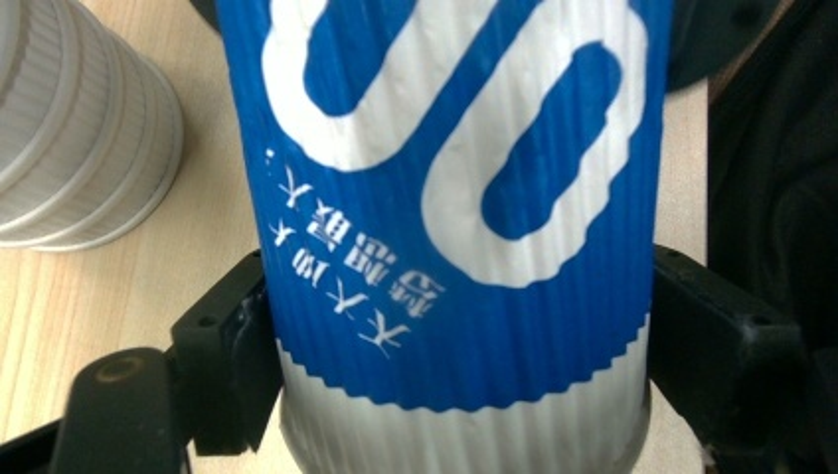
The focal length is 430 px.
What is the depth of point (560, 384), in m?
0.052
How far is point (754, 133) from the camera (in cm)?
19.8
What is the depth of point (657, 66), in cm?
4.5
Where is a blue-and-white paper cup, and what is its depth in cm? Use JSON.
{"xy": [449, 121], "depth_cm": 3.9}
